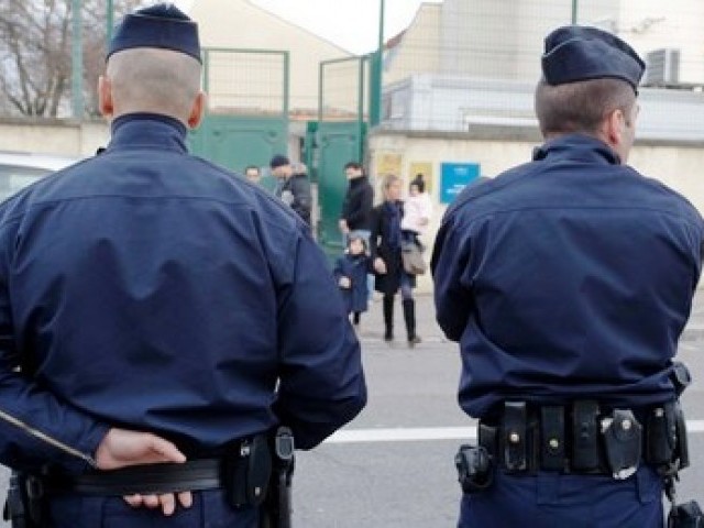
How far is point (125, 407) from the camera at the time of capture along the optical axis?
222 centimetres

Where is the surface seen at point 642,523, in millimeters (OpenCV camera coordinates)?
(725, 645, 2646)

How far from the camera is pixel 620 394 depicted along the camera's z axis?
2648 mm

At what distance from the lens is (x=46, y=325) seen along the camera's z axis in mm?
2262

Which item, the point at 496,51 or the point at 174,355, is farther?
the point at 496,51

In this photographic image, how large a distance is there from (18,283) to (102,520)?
0.54 meters

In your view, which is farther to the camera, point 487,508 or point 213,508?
point 487,508

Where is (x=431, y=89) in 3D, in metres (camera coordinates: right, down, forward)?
(1.16, -2.53, 15.41)

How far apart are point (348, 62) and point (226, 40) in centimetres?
2454

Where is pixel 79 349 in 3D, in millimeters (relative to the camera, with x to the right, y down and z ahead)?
(-574, 180, 2240)

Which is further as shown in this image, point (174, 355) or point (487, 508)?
point (487, 508)

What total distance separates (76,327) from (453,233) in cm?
107

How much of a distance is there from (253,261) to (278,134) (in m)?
12.2

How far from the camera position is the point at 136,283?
7.30 ft

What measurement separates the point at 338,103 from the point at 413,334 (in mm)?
5060

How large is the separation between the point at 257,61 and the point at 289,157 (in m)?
1.45

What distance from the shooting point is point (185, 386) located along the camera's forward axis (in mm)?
2250

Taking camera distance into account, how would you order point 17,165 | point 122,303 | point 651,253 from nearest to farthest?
point 122,303
point 651,253
point 17,165

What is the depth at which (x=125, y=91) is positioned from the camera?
2.39 m

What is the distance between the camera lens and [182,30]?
7.95ft

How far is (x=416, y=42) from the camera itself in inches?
618

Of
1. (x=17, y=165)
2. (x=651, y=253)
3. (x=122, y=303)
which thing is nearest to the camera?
(x=122, y=303)

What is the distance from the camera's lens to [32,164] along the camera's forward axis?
7.54 metres
